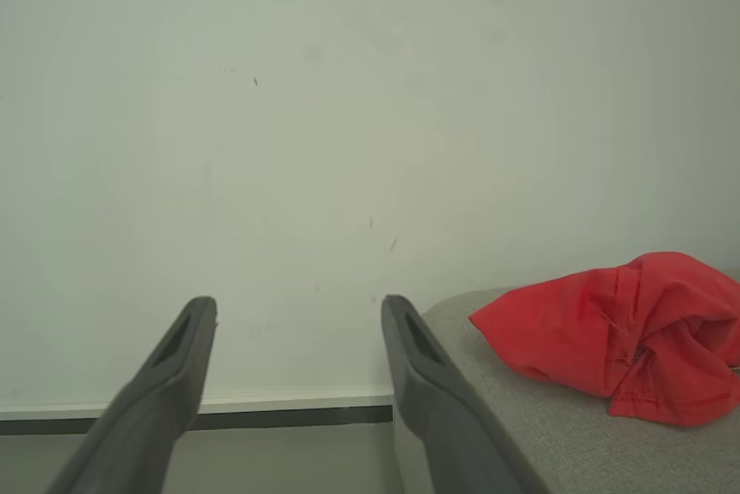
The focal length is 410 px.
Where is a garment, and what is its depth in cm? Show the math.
Position in the image: (627, 338)
Opposite edges: (597, 396), (660, 252)
Apparent span = sqrt((660 - 597)^2 + (396 - 252)^2) = 157 px
Physical span ≈ 11.3 cm
Depth = focal length * physical span / apparent span = 410 * 11.3 / 157 = 29.5 cm
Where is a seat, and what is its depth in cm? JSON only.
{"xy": [704, 487], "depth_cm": 23.6}
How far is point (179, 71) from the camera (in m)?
0.529
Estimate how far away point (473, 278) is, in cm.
63.7
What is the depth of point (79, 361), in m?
0.718
